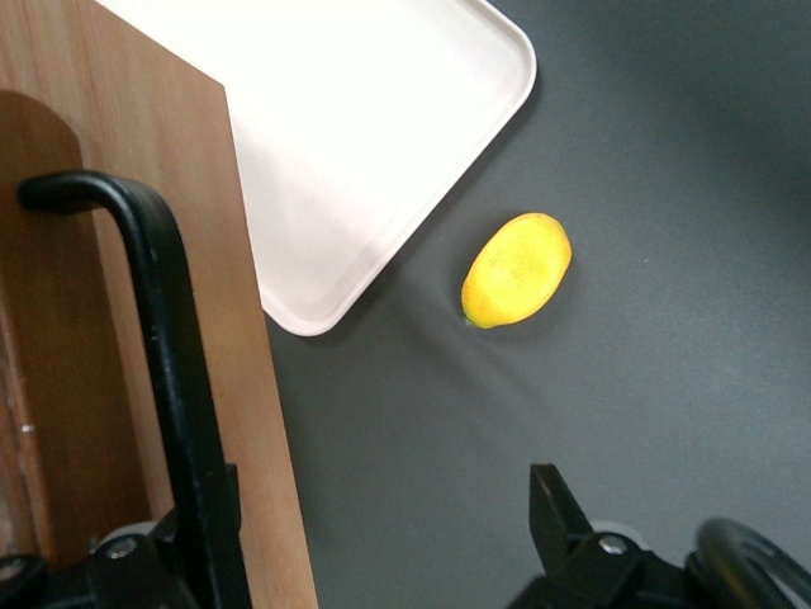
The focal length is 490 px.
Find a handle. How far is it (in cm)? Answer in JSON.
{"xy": [166, 344], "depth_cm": 10.8}
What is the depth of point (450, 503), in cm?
37.4
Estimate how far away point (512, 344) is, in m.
0.352
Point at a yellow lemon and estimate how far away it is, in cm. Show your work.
Position in the image: (516, 269)
Endpoints: (474, 325), (557, 221)
Size in pixels = sqrt((557 - 474)**2 + (325 - 221)**2) = 133 px
Actual size ~ 8.5 cm
Distance from the camera = focal length * actual size / size in pixels = 490 * 8.5 / 133 = 31.3 cm
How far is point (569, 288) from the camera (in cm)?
34.0
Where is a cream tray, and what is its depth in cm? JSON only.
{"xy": [369, 141], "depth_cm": 35.7}
